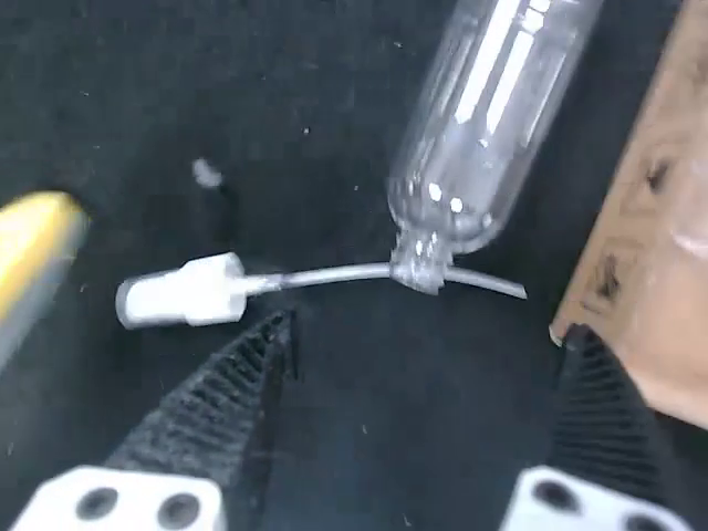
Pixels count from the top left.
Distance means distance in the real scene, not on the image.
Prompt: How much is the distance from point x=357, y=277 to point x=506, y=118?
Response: The distance of point x=357, y=277 from point x=506, y=118 is about 7.2 centimeters.

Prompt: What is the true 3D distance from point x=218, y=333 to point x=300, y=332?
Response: A straight line from point x=218, y=333 to point x=300, y=332 would be 3.1 centimeters long.

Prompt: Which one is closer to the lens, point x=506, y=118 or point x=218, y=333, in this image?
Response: In this photo, of point x=506, y=118 and point x=218, y=333, the one closer to the camera is point x=506, y=118.

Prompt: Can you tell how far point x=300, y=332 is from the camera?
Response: The distance from the camera to point x=300, y=332 comes out to 18.3 centimeters.

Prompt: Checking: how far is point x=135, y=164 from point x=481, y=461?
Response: A straight line from point x=135, y=164 to point x=481, y=461 would be 16.5 centimeters long.

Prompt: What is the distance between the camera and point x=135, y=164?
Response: Seen from the camera, point x=135, y=164 lies at a depth of 18.1 centimeters.

